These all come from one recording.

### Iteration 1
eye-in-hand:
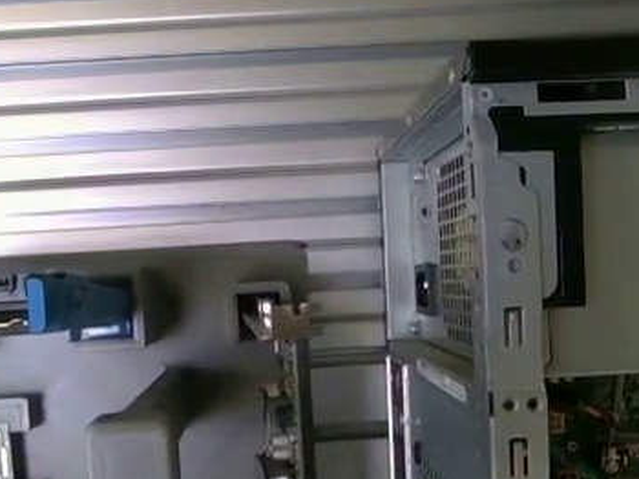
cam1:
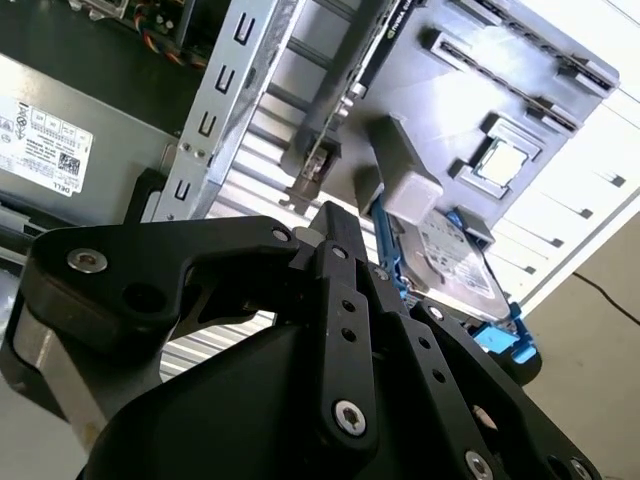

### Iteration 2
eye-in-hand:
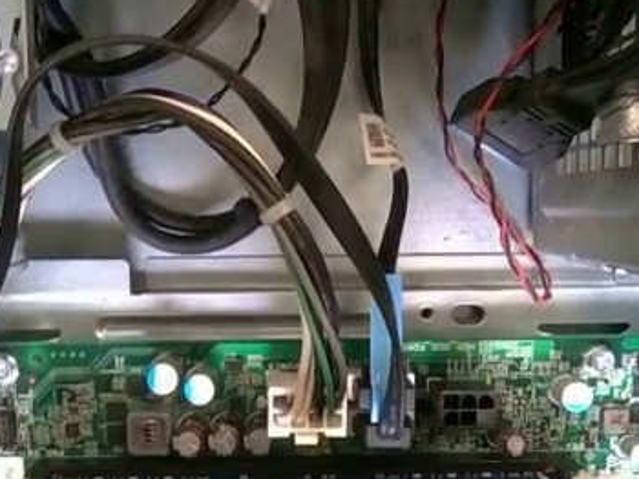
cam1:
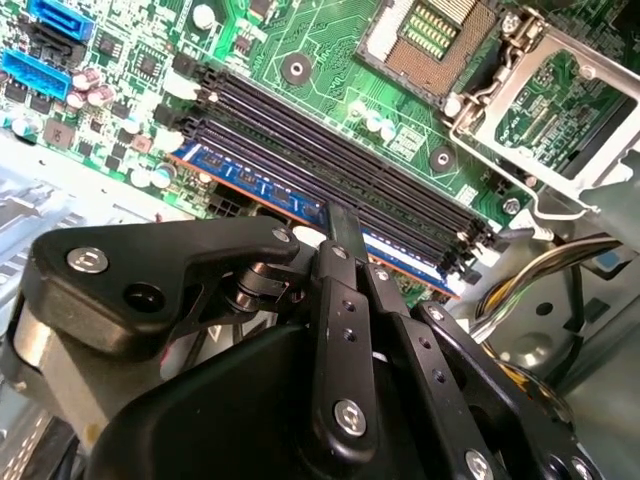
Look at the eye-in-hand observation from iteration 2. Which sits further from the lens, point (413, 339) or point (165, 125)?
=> point (413, 339)
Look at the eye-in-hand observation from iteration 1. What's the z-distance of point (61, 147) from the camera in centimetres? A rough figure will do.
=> ~37cm
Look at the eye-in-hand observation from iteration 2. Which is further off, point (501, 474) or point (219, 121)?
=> point (501, 474)
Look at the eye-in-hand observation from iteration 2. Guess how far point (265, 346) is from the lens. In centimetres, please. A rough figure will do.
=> ~19cm
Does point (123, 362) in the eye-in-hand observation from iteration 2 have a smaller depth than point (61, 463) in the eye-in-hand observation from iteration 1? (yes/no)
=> yes
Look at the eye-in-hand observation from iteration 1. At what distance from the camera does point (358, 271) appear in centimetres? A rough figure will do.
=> ~38cm
